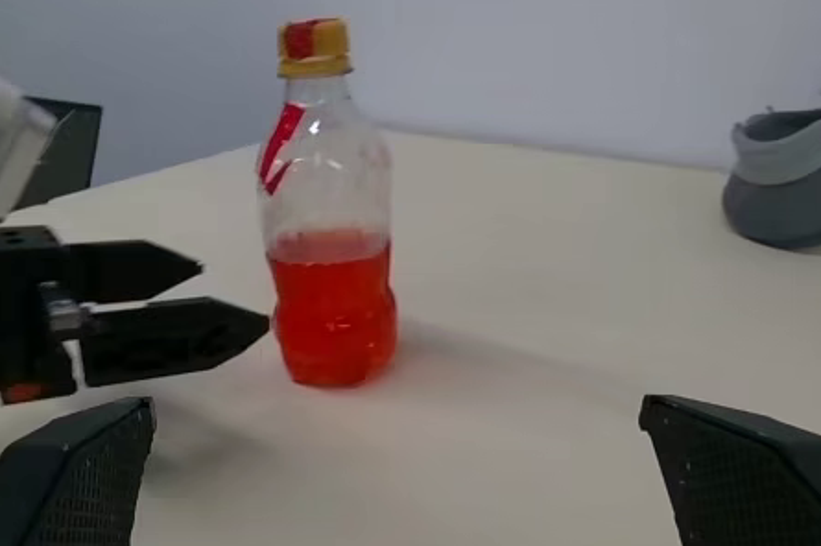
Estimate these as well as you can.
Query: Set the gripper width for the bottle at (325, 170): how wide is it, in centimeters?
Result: Just about 5.8 centimeters.
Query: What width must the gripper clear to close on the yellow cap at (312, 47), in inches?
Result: roughly 1.1 inches
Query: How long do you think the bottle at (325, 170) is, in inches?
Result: That's around 6.3 inches.
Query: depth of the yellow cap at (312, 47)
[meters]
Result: About 0.301 meters from the camera.
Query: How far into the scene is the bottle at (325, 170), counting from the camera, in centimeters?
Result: It's about 30.8 centimeters away.
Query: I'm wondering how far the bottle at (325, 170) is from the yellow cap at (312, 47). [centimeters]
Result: ~5.0 centimeters
